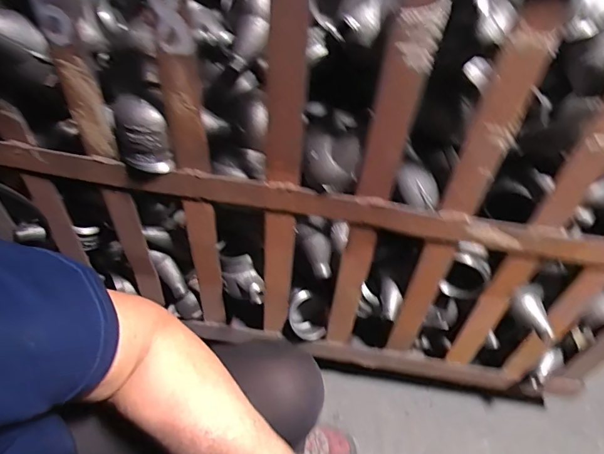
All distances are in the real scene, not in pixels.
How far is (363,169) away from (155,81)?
0.847 feet

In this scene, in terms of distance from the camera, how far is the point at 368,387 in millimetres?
916

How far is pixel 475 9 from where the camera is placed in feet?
1.36

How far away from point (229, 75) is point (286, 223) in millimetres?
201

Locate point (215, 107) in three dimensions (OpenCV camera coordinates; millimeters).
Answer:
(-106, -147, 560)

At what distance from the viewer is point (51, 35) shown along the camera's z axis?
43.6cm

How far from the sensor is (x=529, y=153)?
1.814 ft

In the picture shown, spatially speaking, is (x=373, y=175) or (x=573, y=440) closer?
(x=373, y=175)

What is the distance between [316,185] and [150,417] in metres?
0.30

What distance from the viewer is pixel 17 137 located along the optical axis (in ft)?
1.76

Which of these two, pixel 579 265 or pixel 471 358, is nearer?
pixel 579 265

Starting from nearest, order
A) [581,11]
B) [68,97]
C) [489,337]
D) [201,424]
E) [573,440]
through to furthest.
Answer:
[201,424]
[68,97]
[581,11]
[489,337]
[573,440]

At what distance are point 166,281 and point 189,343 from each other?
0.36m

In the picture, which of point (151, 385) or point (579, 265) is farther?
point (579, 265)

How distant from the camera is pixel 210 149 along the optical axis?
572 mm

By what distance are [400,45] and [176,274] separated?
485mm

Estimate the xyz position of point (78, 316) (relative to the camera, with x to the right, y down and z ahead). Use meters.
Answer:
(-0.145, 0.058, 0.296)

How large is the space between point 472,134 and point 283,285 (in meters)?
0.35

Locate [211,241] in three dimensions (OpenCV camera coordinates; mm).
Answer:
(-142, 23, 715)

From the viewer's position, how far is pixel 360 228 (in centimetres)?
58.5

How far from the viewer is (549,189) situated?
0.50 metres

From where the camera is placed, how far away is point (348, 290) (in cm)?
69.3

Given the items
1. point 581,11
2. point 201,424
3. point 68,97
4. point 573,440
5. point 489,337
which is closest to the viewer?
point 201,424
